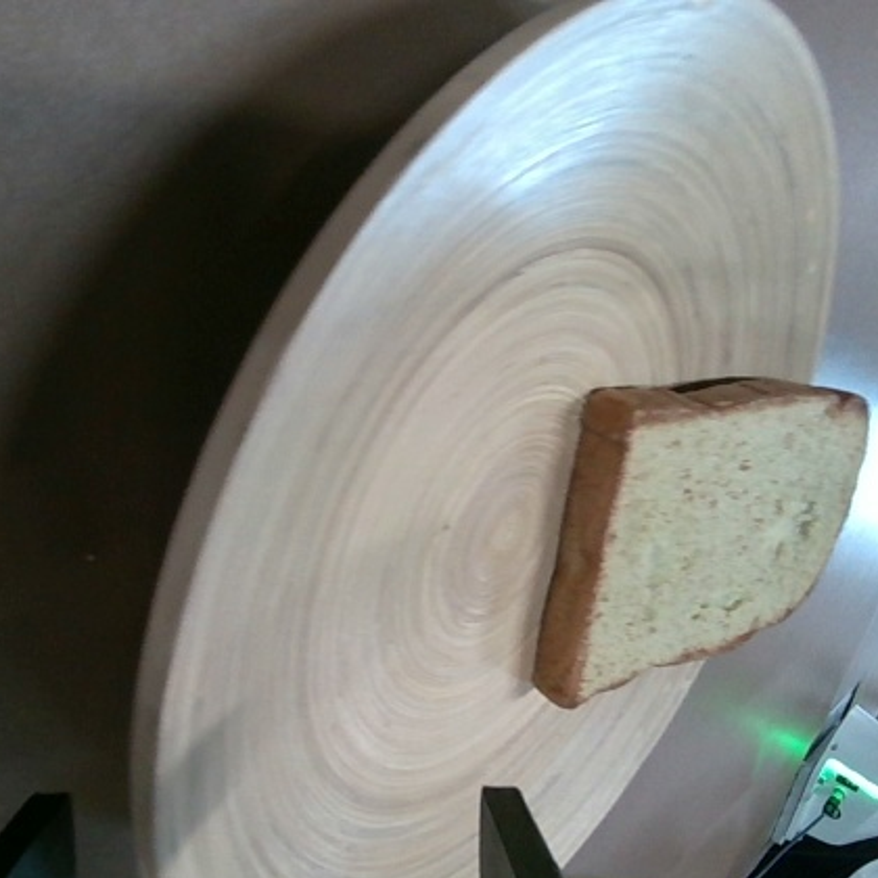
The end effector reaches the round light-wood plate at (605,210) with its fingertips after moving 8.2 centimetres right, 13.6 centimetres up and 5.8 centimetres forward.
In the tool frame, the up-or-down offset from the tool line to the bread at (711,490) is 5.9 centimetres up.
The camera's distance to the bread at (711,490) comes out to 28.2 centimetres.
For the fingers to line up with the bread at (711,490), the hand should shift 14.3 centimetres right.
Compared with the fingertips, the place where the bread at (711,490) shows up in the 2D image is higher.
